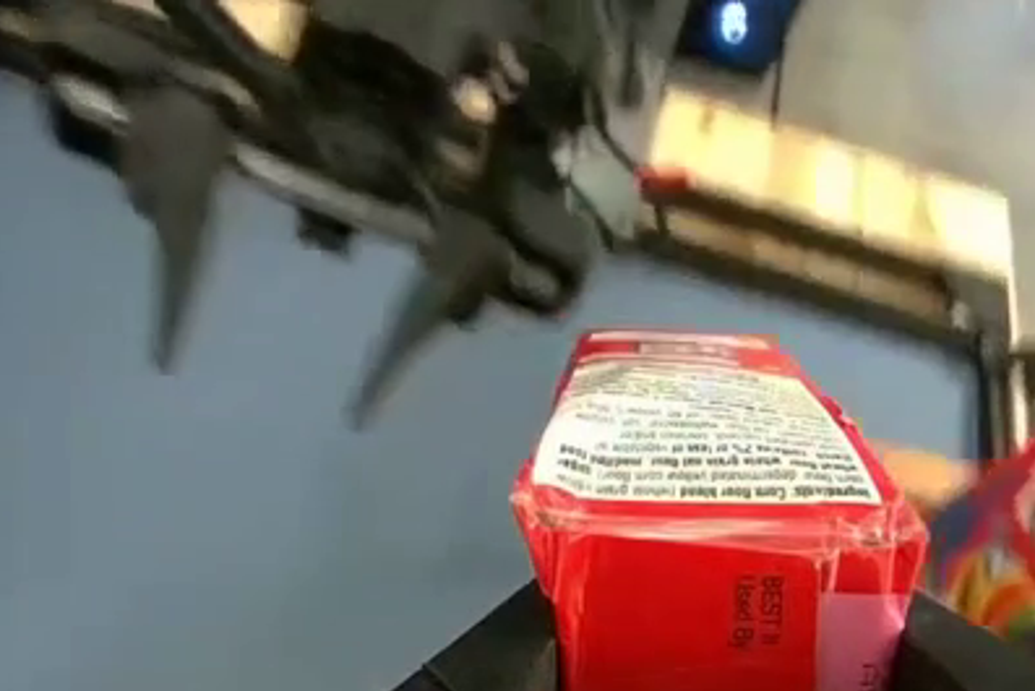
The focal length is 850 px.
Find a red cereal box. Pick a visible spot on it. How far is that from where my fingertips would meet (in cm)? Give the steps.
Where the fingertips would meet: at (729, 603), depth ≈ 10.9 cm
Red cereal box: at (707, 601), depth ≈ 8.0 cm
Ahead = object depth − fingertip depth = 8.0 − 10.9 = -2.9 cm
Right of the fingertips ≈ -0.5 cm
Down from the fingertips ≈ -0.5 cm
Straight-line distance = √(ahead² + right² + down²) = √((-2.9)² + (-0.5)² + (-0.5)²) = 3.0 cm
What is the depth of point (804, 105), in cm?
217.7
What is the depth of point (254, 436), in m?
0.477
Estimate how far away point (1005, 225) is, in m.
0.732
